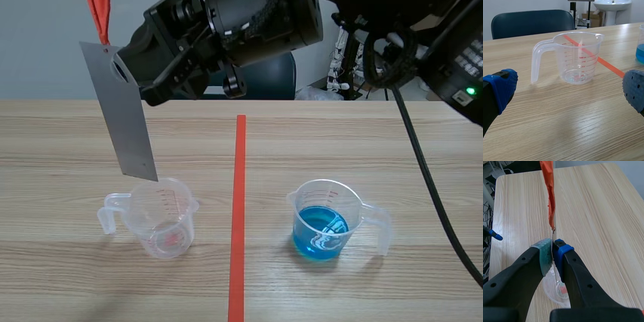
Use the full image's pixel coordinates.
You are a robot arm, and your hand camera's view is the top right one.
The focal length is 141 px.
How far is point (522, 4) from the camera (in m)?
1.266
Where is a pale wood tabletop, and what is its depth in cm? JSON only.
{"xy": [548, 132], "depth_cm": 19.3}
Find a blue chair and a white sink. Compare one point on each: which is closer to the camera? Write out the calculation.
Blue chair: pixel (530, 23), depth: about 70.9 cm
White sink: pixel (611, 3), depth: about 171.2 cm
Depths: 70.9 < 171.2
Closer: blue chair
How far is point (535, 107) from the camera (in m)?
0.235
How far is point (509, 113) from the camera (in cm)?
22.4
